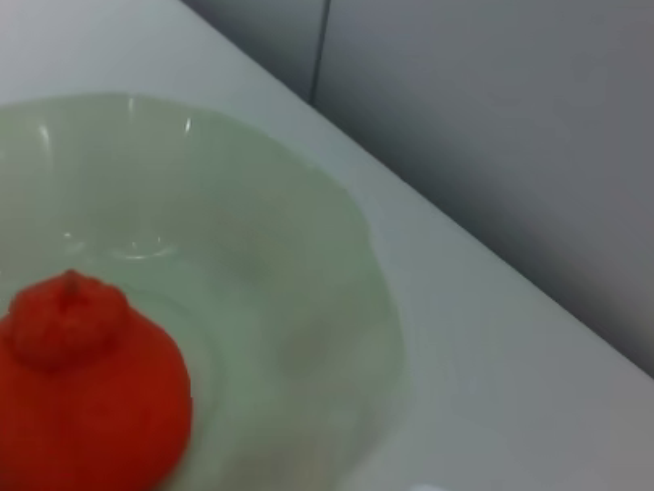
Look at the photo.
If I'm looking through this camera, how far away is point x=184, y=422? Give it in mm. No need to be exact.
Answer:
About 341 mm
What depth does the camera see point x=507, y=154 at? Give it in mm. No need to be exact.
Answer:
About 470 mm
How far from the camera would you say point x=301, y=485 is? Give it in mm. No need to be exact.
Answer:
About 352 mm
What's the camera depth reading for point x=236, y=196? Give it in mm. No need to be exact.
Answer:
About 410 mm
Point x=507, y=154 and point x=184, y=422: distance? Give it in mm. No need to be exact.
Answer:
About 215 mm
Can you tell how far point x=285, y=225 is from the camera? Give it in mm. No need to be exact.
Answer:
About 401 mm
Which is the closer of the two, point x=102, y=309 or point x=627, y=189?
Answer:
Point x=102, y=309
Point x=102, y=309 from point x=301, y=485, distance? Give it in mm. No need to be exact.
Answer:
About 99 mm
